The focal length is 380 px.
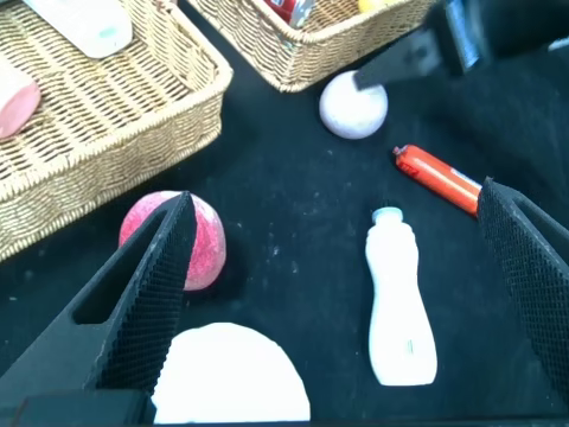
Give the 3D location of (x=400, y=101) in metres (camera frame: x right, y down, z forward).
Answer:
(0.132, -0.128, 0.429)

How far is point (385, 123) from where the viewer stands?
406mm

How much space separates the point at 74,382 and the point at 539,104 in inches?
23.30

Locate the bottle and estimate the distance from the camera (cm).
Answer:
(400, 301), 27.8 cm

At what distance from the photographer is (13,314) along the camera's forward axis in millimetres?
249

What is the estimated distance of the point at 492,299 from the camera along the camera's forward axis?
0.33 metres

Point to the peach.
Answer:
(200, 237)

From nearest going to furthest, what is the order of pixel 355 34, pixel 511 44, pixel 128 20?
pixel 511 44, pixel 128 20, pixel 355 34

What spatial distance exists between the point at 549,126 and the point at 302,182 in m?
0.36

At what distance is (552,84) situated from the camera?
519 millimetres

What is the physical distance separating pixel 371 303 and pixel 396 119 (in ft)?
0.70

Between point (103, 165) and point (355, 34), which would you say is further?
point (355, 34)

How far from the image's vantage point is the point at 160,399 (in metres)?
0.22

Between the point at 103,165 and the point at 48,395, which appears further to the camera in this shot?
the point at 103,165

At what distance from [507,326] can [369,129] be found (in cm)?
21.8

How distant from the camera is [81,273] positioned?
0.884 feet

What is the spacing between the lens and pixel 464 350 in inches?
12.01

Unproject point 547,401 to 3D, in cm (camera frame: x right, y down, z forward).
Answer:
(21.5, 15.4, 30.0)

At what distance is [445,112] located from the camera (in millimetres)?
439
